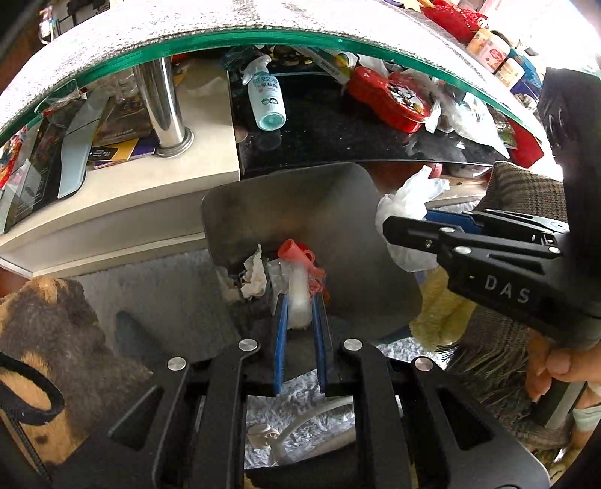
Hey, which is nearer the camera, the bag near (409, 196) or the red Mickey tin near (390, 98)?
bag
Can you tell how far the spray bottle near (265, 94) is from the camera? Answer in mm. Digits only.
250
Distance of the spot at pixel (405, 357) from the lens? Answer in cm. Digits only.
42.8
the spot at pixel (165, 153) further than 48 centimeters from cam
No
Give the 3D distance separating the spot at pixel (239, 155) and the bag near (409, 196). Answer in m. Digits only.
0.199
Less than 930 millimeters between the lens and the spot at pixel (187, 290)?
Yes
